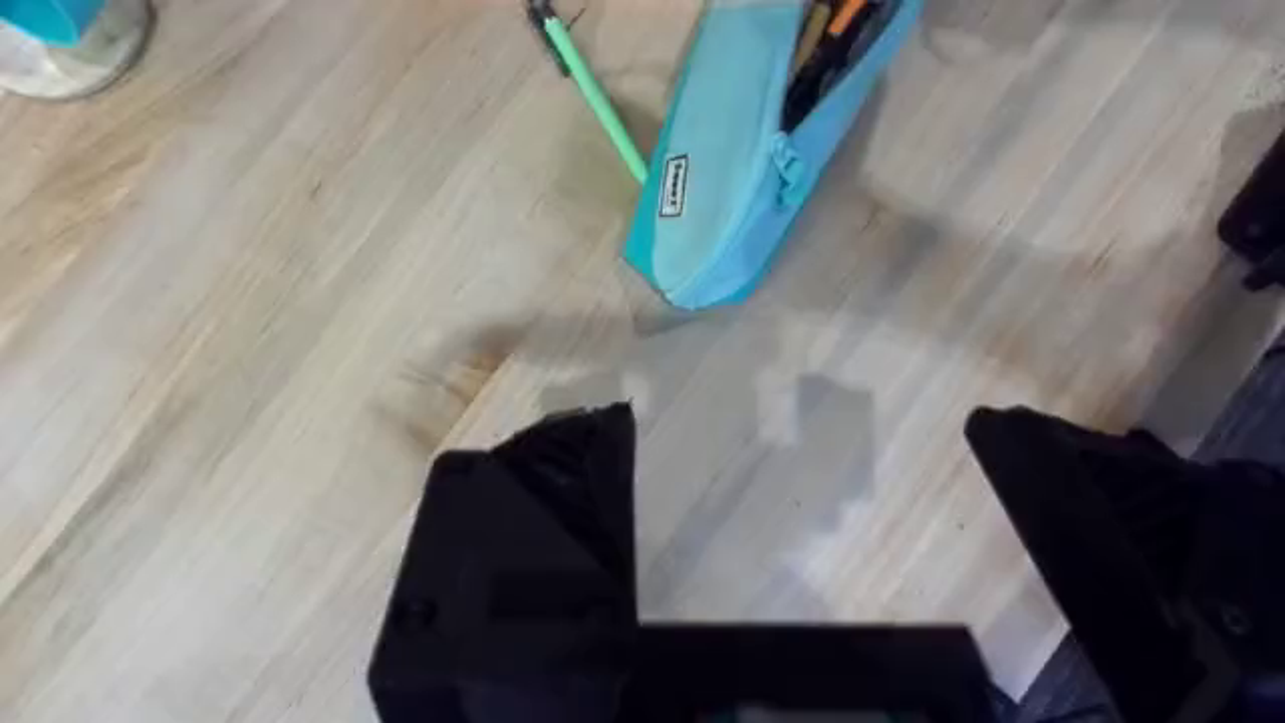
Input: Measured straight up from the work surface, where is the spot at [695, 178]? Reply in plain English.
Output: It's 56 millimetres up.
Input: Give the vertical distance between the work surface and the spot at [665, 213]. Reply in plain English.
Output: It's 41 millimetres up.
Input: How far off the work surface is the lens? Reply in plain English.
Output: The camera is at 424 millimetres.
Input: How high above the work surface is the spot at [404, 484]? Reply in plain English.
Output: Its height is 0 millimetres.
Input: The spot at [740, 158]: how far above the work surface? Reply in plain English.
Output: Its height is 82 millimetres.
